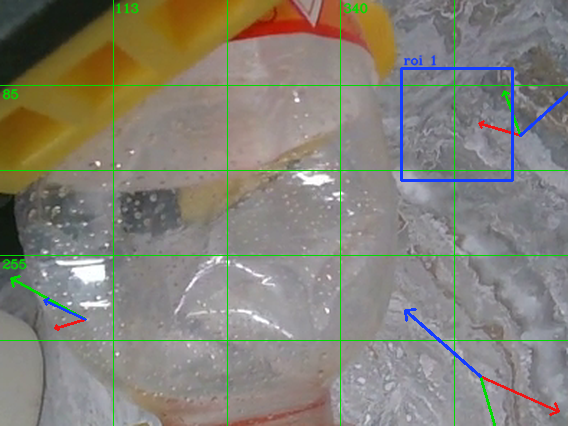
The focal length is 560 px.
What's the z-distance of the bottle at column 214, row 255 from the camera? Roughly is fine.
roughly 66 mm
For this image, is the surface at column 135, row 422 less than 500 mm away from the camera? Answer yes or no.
yes
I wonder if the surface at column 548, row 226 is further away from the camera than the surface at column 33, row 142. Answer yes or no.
yes
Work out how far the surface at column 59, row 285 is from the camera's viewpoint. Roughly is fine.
roughly 70 mm
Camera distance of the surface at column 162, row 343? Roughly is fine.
roughly 67 mm
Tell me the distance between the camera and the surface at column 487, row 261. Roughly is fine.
roughly 270 mm
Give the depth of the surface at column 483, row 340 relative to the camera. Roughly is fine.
roughly 252 mm
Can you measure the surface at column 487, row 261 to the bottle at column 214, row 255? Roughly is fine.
roughly 229 mm
